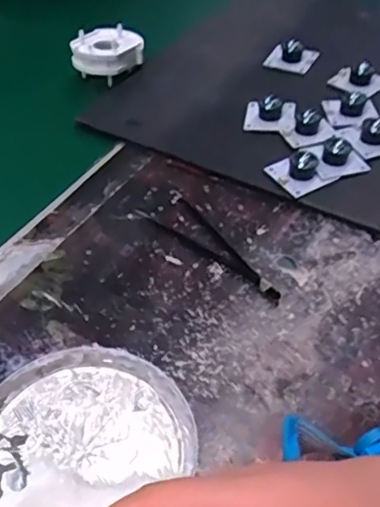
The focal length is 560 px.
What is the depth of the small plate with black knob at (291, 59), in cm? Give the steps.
Edges: (273, 49), (309, 69)
True size across the line of sight ≈ 4.1 cm
Size in the image = √((309 − 273)² + (69 − 49)²) = 41 px
Distance = focal length × true size ÷ size in the image = 560 × 4.1 ÷ 41 = 56.0 cm
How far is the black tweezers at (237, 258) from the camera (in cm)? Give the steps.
Edges: (135, 209), (278, 301)
True size across the line of sight ≈ 12.7 cm
Size in the image = √((278 − 135)² + (301 − 209)²) = 170 px
Distance = focal length × true size ÷ size in the image = 560 × 12.7 ÷ 170 = 41.8 cm
